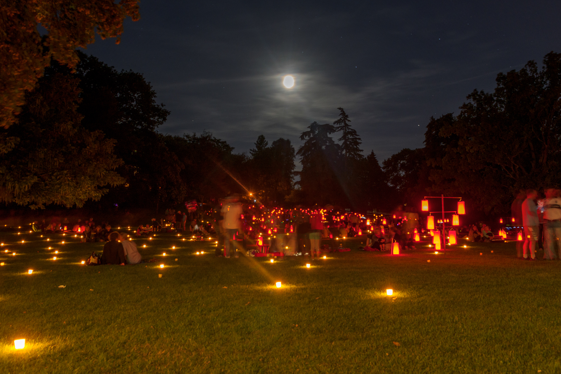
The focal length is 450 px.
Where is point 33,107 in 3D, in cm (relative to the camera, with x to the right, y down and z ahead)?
(-1216, -389, 2189)

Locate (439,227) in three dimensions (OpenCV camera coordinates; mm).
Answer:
(9721, 2462, 27281)

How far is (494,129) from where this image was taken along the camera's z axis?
27891mm

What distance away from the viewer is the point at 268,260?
14562 millimetres

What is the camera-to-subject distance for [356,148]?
7488cm

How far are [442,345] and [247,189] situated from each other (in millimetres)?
62970

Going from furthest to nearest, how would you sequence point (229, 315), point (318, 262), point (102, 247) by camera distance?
point (102, 247) > point (318, 262) > point (229, 315)

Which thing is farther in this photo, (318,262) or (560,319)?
(318,262)

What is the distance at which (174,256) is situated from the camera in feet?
52.5

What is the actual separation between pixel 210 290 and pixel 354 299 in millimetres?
2835

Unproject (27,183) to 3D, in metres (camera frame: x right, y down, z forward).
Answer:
(-11.55, -0.16, 20.38)

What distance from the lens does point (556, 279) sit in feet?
30.3

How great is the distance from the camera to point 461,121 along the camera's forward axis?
30.5m

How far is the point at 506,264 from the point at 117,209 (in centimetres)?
4133

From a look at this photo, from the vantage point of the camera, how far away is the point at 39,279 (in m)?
10.2

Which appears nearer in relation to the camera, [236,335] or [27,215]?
[236,335]

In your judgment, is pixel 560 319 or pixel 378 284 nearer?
pixel 560 319

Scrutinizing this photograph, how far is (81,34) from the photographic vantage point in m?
10.0

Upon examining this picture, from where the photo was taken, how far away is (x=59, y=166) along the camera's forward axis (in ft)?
74.1

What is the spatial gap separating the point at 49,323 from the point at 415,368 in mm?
4700

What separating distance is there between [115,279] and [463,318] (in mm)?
7473

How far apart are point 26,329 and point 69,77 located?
22.3 metres

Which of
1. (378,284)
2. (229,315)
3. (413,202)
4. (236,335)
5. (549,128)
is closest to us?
(236,335)
